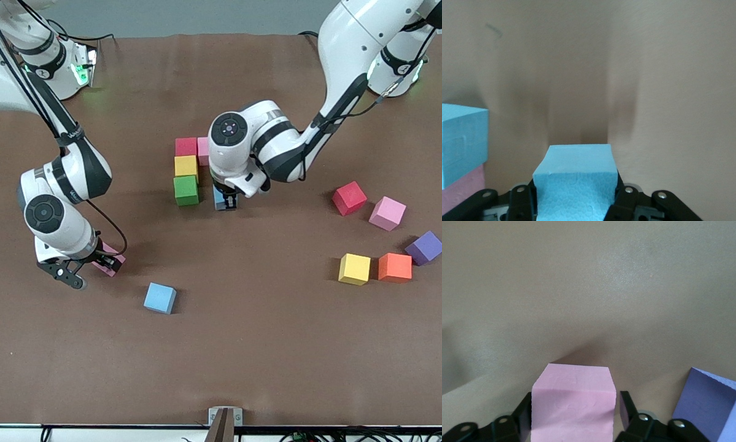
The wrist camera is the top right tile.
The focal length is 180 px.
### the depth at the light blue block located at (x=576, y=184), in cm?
11.6cm

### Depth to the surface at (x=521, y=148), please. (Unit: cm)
19.9cm

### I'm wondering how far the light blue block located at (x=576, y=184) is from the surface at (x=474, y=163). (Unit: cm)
12.9cm

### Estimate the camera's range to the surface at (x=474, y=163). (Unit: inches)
7.2in

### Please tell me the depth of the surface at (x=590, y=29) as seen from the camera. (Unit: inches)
6.9in

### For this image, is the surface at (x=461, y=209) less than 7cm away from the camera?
no

